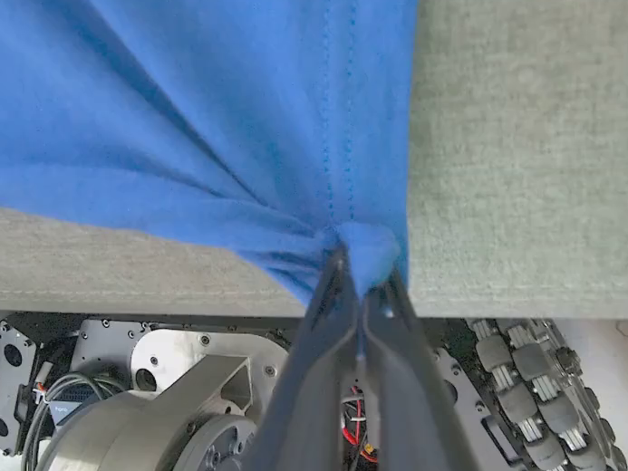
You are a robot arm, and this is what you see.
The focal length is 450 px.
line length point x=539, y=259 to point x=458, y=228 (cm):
2
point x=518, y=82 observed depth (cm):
9
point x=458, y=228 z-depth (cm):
12
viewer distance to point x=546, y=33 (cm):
9
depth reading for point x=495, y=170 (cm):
11
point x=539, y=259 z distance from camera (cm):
11
